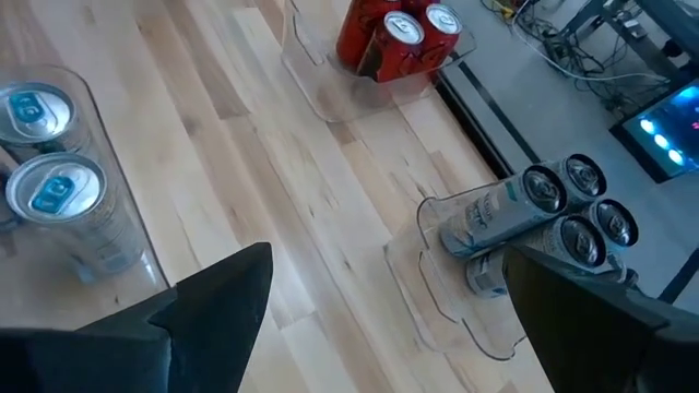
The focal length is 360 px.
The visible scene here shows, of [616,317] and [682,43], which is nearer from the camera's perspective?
[616,317]

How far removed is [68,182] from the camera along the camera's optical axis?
0.231 m

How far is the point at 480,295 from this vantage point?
1.492 feet

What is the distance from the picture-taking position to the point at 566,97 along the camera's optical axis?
234.2cm

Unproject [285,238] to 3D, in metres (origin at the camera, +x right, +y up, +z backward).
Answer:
(-0.079, -0.045, -0.410)

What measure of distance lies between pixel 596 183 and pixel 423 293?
23.1cm

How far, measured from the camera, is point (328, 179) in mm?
462

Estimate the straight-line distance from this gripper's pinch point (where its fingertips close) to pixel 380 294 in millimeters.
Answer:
325

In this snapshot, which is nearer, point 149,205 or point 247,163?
point 149,205

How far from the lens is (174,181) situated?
0.394 meters

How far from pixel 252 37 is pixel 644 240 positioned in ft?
7.626

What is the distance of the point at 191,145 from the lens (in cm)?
41.8

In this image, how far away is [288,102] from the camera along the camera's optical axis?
1.622ft

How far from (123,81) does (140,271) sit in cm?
23.7

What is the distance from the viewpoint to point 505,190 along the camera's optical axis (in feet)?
1.219

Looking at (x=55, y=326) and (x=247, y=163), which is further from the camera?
(x=247, y=163)

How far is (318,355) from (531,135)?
6.701ft

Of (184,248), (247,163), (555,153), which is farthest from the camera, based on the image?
(555,153)

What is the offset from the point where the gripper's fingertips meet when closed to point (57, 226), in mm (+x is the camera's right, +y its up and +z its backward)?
(-200, 1, -115)

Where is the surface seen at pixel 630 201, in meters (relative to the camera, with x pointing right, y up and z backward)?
(1.627, -0.011, -2.075)

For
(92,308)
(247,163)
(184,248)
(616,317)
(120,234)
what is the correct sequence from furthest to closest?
(247,163), (184,248), (92,308), (120,234), (616,317)

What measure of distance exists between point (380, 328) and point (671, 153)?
8.626ft

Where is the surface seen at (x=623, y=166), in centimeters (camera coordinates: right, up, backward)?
(168.2, 20.7, -220.7)

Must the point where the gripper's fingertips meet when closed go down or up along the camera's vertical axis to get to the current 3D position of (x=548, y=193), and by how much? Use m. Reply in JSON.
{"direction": "up", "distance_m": 0.024}

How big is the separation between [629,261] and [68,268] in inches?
90.46

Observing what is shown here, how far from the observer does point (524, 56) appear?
240.0 centimetres

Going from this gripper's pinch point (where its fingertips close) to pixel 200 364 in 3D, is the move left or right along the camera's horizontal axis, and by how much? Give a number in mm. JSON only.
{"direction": "left", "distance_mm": 40}
